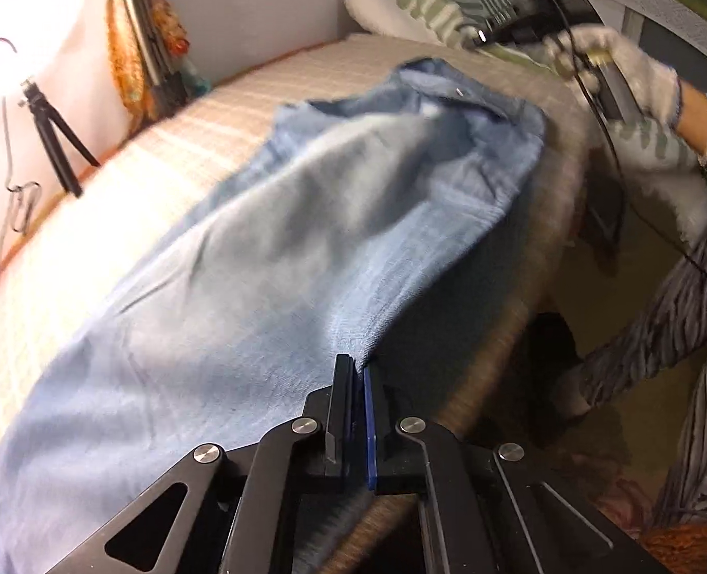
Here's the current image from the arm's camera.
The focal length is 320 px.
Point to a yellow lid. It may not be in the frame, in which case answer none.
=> none
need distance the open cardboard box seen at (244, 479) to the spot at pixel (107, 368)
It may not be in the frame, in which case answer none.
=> none
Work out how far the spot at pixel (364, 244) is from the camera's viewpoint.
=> 17.4 centimetres
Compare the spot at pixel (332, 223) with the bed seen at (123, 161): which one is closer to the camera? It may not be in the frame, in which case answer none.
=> The spot at pixel (332, 223)
